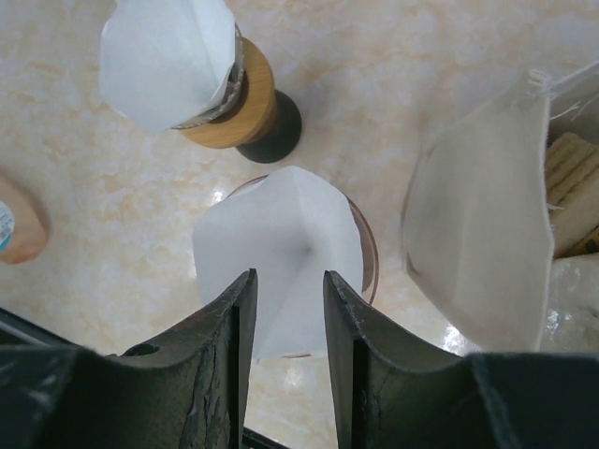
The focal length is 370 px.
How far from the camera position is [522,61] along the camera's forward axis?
1.276 feet

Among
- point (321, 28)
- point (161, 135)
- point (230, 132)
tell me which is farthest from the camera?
point (161, 135)

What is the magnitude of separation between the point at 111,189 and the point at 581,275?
0.540 m

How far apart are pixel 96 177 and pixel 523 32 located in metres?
0.565

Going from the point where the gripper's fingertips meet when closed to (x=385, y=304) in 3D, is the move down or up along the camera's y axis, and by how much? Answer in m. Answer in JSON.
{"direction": "down", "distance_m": 0.069}

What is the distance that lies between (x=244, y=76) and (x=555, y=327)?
318mm

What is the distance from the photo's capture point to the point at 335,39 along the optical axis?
1.439ft

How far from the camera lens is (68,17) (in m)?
0.536

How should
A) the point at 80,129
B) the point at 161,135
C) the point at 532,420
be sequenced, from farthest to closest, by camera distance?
the point at 80,129 → the point at 161,135 → the point at 532,420

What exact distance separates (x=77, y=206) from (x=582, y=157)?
1.944 ft

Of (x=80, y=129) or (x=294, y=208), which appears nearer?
(x=294, y=208)

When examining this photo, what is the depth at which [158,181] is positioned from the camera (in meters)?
0.498

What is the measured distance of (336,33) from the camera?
43.8 cm

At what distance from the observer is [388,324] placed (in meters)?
0.091

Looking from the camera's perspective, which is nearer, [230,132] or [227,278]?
[227,278]

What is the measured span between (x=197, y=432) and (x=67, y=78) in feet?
2.058

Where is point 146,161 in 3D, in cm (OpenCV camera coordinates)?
(-21.0, -9.1, 50.3)

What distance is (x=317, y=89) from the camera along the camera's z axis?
0.444 metres

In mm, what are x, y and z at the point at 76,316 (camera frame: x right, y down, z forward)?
(-327, 131, 532)

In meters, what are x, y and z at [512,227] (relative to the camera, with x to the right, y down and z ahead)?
(0.110, 0.000, 0.189)

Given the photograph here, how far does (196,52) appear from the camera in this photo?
24.2cm

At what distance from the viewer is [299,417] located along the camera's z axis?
1.471 feet

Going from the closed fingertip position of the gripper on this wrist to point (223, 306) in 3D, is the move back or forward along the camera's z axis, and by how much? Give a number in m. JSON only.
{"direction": "back", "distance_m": 0.047}

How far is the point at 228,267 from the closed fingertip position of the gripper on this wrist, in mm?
87

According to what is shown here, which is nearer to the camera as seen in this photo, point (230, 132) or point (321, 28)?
point (230, 132)

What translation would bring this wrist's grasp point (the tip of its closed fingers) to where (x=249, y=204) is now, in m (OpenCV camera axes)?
(-0.027, -0.034, 0.076)

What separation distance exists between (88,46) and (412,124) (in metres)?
0.473
